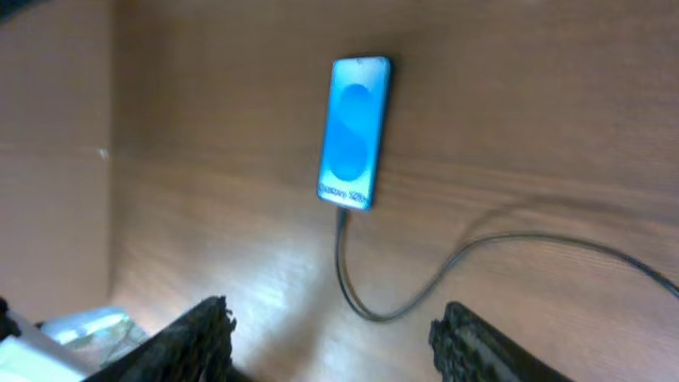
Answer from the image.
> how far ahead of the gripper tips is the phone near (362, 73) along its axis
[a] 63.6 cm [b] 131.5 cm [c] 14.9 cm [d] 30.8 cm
d
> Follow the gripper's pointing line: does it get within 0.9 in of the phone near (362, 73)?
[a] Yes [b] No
b
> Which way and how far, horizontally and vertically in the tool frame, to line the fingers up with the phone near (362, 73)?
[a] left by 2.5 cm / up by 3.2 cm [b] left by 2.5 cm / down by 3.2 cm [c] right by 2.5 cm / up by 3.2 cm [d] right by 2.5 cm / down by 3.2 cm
c
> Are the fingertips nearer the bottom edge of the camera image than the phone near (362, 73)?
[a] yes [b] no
a
